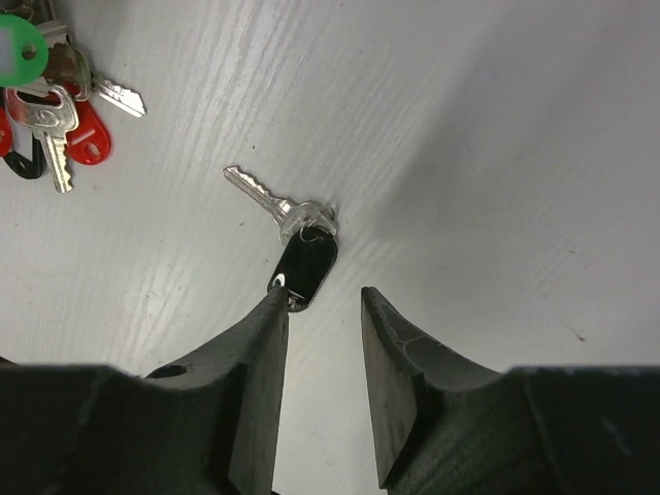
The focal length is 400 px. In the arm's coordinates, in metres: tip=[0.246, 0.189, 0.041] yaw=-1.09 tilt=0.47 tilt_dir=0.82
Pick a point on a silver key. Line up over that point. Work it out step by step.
Silver key: at (292, 216)
Spot straight below the gripper: (335, 261)
Offset right in the picture ≈ -0.020 m
Offset up in the picture ≈ 0.017 m
Picture right, in the arm's axes = (cos(yaw), sin(yaw)) = (cos(-1.09), sin(-1.09)) = (0.462, -0.887)
Picture up, in the arm's axes = (-sin(yaw), cos(yaw)) = (0.887, 0.462)
Move = offset right × picture right + offset up × picture up = -0.020 × (0.462, -0.887) + 0.017 × (0.887, 0.462) = (0.006, 0.026) m
New position = tip + move = (0.246, 0.189) + (0.006, 0.026) = (0.252, 0.215) m
Distance to move = √(0.006² + 0.026²) = 0.027 m
Lined up already (within 0.02 m)? 0.027 ≥ 0.02, so no
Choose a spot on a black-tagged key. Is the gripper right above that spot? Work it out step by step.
Black-tagged key: at (307, 260)
Spot straight below the gripper: (335, 261)
Offset right in the picture ≈ -0.012 m
Offset up in the picture ≈ 0.001 m
Picture right, in the arm's axes = (cos(yaw), sin(yaw)) = (cos(-1.09), sin(-1.09)) = (0.462, -0.887)
Picture up, in the arm's axes = (-sin(yaw), cos(yaw)) = (0.887, 0.462)
Move = offset right × picture right + offset up × picture up = -0.012 × (0.462, -0.887) + 0.001 × (0.887, 0.462) = (-0.005, 0.011) m
New position = tip + move = (0.246, 0.189) + (-0.005, 0.011) = (0.241, 0.200) m
Distance to move = √((-0.005)² + 0.011²) = 0.012 m
Lined up (within 0.02 m)? 0.012 < 0.02, so yes
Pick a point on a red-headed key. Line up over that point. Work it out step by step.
Red-headed key: at (90, 141)
Spot straight below the gripper: (335, 261)
Offset right in the picture ≈ -0.105 m
Offset up in the picture ≈ 0.047 m
Picture right, in the arm's axes = (cos(yaw), sin(yaw)) = (cos(-1.09), sin(-1.09)) = (0.462, -0.887)
Picture up, in the arm's axes = (-sin(yaw), cos(yaw)) = (0.887, 0.462)
Move = offset right × picture right + offset up × picture up = -0.105 × (0.462, -0.887) + 0.047 × (0.887, 0.462) = (-0.007, 0.115) m
New position = tip + move = (0.246, 0.189) + (-0.007, 0.115) = (0.239, 0.304) m
Distance to move = √((-0.007)² + 0.115²) = 0.115 m
Lined up already (within 0.02 m)? 0.115 ≥ 0.02, so no
